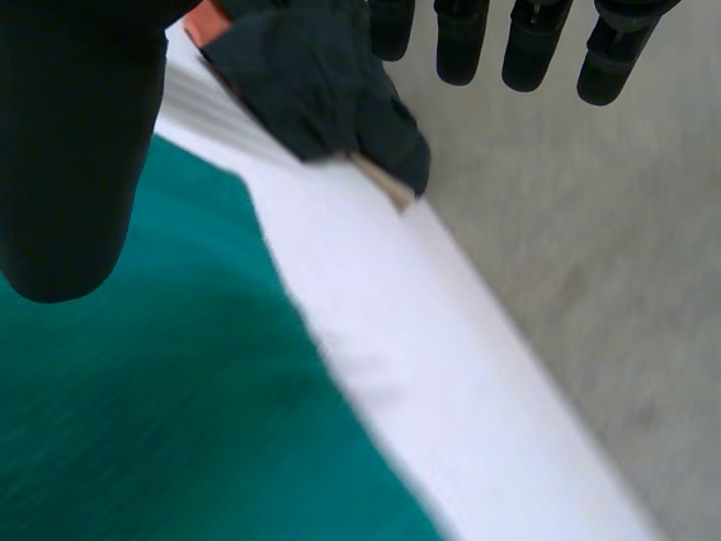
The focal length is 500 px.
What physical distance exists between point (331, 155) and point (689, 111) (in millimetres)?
460

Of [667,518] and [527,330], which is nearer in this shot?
[667,518]

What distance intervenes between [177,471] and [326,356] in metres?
0.133

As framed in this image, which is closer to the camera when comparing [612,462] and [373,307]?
[373,307]

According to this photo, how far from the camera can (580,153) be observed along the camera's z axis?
69.0cm

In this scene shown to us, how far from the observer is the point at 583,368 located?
0.655 m

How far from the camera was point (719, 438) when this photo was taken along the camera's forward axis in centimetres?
56.2

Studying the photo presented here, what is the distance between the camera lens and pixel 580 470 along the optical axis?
1.728 ft

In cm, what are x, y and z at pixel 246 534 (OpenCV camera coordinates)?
(-4.5, 10.3, 19.8)

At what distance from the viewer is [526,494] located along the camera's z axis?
0.392 m

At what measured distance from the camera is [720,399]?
56.5 cm

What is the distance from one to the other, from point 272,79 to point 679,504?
0.654m

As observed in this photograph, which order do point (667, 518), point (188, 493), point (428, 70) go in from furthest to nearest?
point (428, 70) → point (667, 518) → point (188, 493)

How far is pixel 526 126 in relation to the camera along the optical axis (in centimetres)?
74.1

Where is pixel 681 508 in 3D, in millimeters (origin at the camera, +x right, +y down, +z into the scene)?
(371, 276, 575)

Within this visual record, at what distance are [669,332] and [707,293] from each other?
0.203ft

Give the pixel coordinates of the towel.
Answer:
[158,441]

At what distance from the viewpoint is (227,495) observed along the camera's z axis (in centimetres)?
20.2
